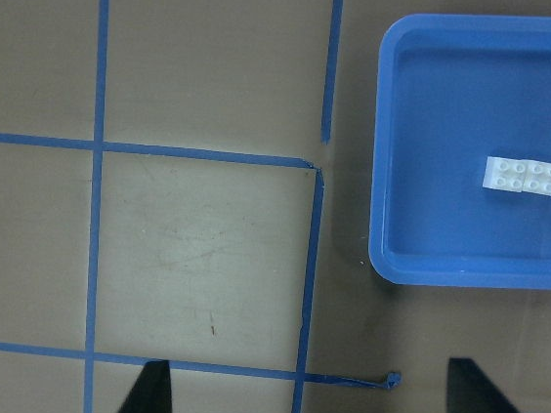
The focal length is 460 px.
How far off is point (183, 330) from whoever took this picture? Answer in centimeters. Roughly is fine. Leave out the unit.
52
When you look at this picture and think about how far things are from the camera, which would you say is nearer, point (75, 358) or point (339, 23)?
point (339, 23)
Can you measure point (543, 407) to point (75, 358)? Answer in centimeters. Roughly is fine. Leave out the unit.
54
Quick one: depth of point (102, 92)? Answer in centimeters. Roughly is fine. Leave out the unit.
47
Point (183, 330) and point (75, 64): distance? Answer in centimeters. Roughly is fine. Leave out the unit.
31
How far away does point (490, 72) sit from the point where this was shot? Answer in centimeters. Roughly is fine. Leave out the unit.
45
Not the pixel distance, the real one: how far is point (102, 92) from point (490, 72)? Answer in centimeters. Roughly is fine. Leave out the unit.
40
